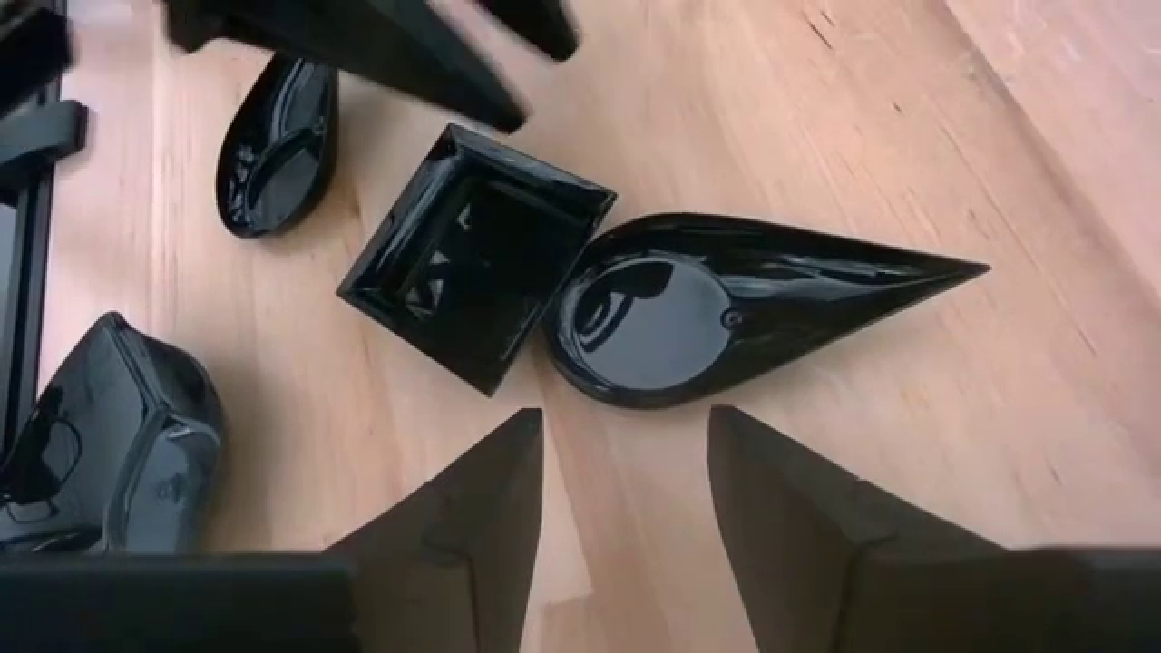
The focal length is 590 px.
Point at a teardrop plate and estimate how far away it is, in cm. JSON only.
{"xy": [728, 311], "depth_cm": 14.1}
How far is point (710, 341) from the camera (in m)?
0.142
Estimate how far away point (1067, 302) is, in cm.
13.0
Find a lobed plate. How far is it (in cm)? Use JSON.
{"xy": [109, 436], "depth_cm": 17.2}
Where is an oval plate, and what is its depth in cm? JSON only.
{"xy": [273, 147], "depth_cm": 20.4}
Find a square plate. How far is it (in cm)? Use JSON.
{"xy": [476, 254], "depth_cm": 16.6}
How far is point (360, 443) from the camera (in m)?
0.173
